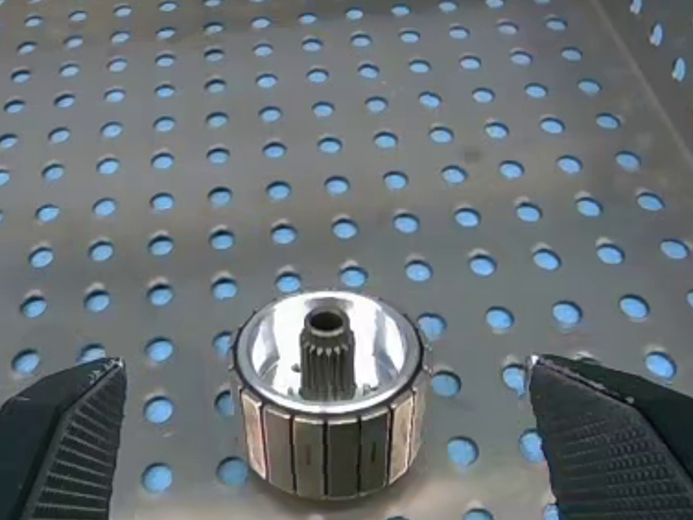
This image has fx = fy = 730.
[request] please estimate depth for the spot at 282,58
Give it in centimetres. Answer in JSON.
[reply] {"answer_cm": 24.3}
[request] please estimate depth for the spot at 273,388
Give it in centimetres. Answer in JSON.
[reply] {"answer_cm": 13.8}
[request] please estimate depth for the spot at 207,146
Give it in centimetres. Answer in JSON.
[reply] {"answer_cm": 21.5}
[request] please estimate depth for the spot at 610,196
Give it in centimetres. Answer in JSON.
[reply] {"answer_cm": 20.9}
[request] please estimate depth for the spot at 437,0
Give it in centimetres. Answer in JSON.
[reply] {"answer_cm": 26.8}
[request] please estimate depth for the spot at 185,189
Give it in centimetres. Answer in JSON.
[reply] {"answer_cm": 20.4}
